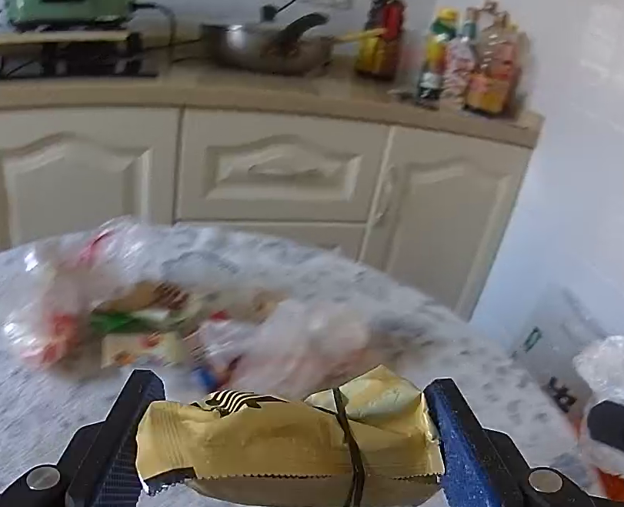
Please report the distance between the lens and the yellow snack packet @ (288, 455). (Unit: inches)
3.6 inches.
Check which of point (619, 460) and point (402, 241) is farther from the camera.
Point (402, 241).
quick check: point (406, 152) or point (35, 10) closer to cam?
Point (35, 10).
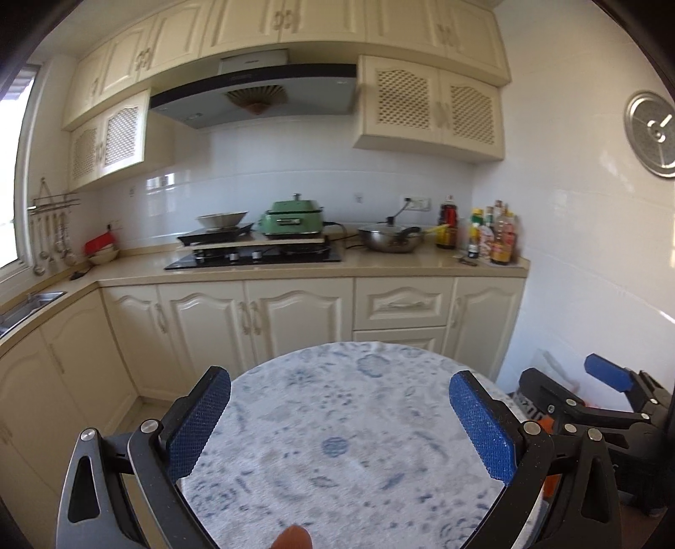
Please report the distance between the lens and the round table @ (350, 444). (Unit: inches)
12.9 inches.
Check which of the steel wok @ (390, 239) and the cream counter @ (295, 268) is farther from the camera.
The steel wok.
quick check: point (249, 438) or the green cooker @ (291, 218) closer to cam?
Point (249, 438).
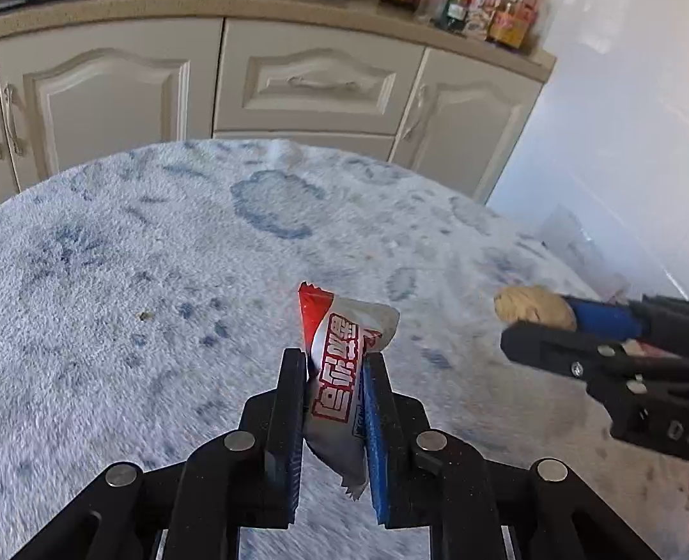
Please report the distance between the lens and the crinkled red-and-silver snack wrapper @ (339, 365). (Unit: inches)
4.6 inches.
Check which of point (27, 289) and point (5, 205) is farther from the camera.
Point (5, 205).
quick check: the tabletop @ (73, 302) or point (344, 164) closer to cam?
The tabletop @ (73, 302).
